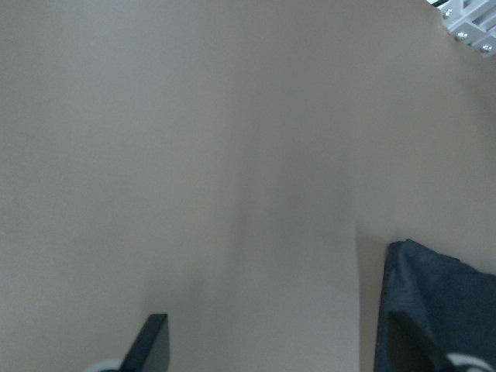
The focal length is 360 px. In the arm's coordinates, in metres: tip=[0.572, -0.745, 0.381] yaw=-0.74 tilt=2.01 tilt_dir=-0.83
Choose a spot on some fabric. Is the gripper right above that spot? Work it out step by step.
Fabric: at (448, 297)
Going straight down, the gripper lands at: (277, 316)
Offset right in the picture ≈ 0.153 m
Offset up in the picture ≈ 0.030 m
Picture right, in the arm's axes = (cos(yaw), sin(yaw)) = (cos(-0.74), sin(-0.74)) = (0.738, -0.674)
Picture up, in the arm's axes = (-sin(yaw), cos(yaw)) = (0.674, 0.738)
Move = offset right * picture right + offset up * picture up = 0.153 * (0.738, -0.674) + 0.030 * (0.674, 0.738) = (0.133, -0.081) m
Goal = tip + move = (0.572, -0.745) + (0.133, -0.081) = (0.705, -0.826) m
Distance to move = sqrt(0.133^2 + (-0.081)^2) = 0.156 m
Lined up (within 0.02 m)? 0.156 >= 0.02, so no
